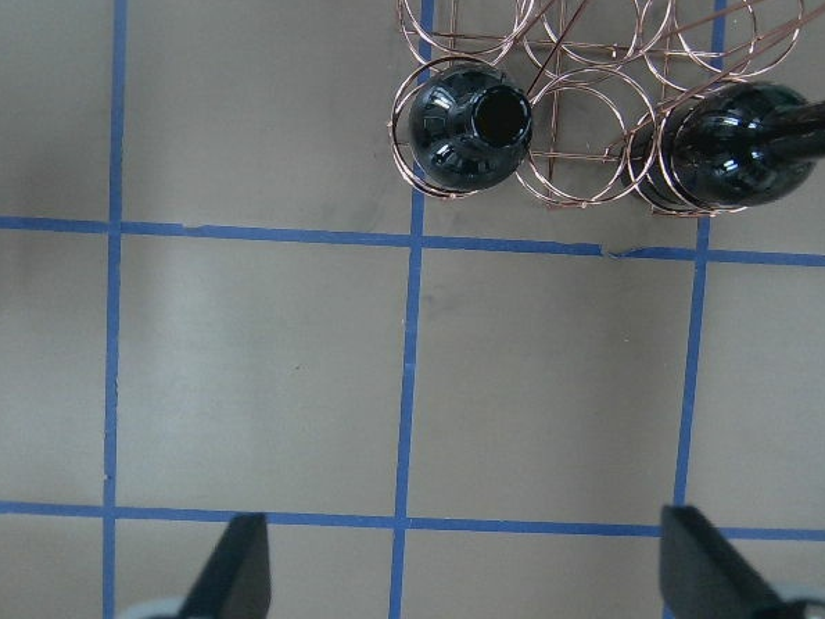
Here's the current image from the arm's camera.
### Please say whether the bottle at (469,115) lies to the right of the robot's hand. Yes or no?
yes

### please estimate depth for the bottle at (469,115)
27.8cm

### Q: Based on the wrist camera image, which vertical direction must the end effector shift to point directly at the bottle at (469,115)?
up

